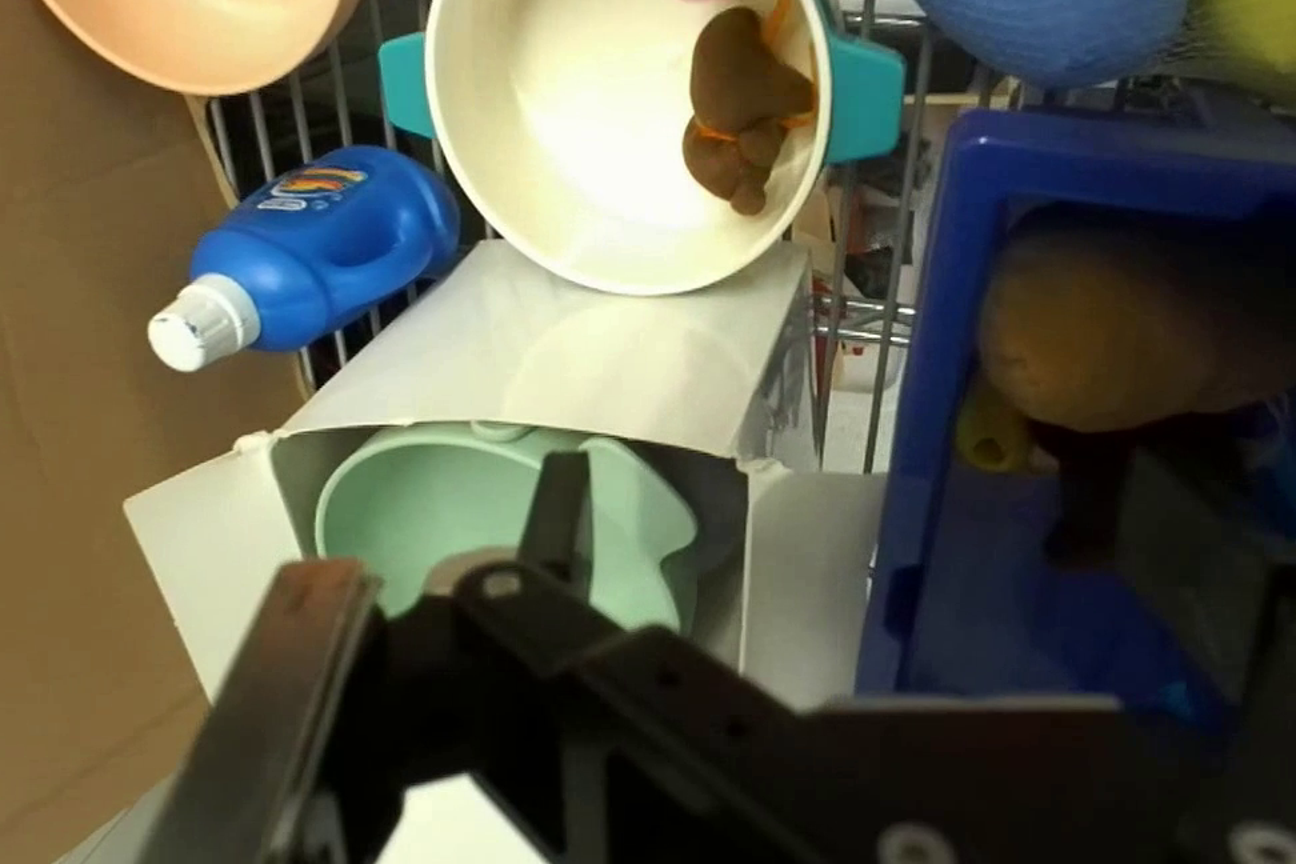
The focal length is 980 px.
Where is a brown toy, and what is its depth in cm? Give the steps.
Pixel: (750, 92)
Endpoints: (738, 213), (761, 19)
Size in pixels = √((761 - 738)² + (213 - 19)²) = 195 px
Physical size ≈ 5.9 cm
Distance from the camera = focal length · physical size / size in pixels = 980 · 5.9 / 195 = 29.7 cm
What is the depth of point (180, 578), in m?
0.294
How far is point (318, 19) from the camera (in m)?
0.324
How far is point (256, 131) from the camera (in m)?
0.400
